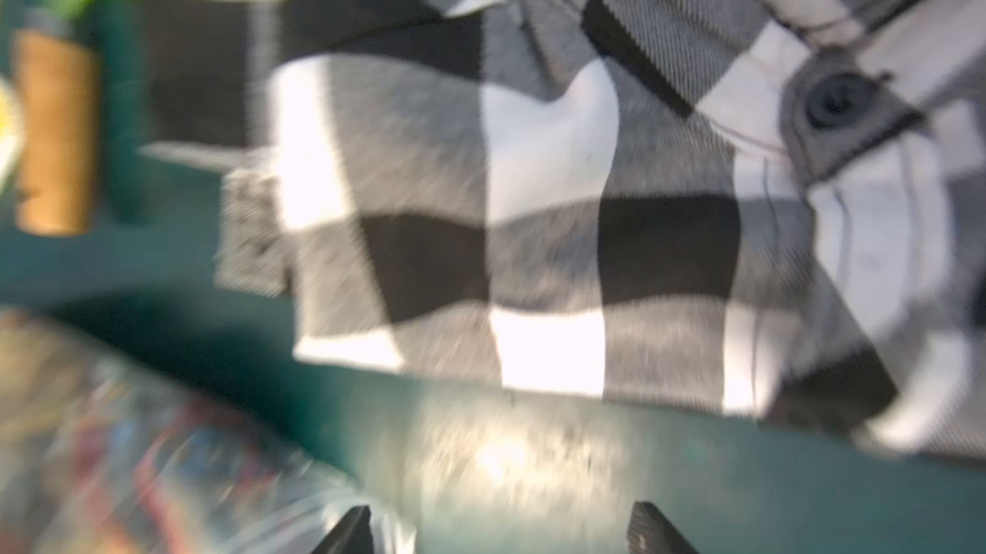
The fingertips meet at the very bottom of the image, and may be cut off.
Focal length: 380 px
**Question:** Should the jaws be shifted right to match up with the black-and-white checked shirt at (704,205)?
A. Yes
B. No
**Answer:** A

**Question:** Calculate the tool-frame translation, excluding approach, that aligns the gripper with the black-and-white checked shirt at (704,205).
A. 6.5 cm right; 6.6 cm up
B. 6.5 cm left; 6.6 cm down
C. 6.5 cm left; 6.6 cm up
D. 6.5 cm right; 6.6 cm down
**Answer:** A

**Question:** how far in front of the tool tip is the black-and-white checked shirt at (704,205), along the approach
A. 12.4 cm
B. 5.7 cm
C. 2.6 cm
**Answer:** B

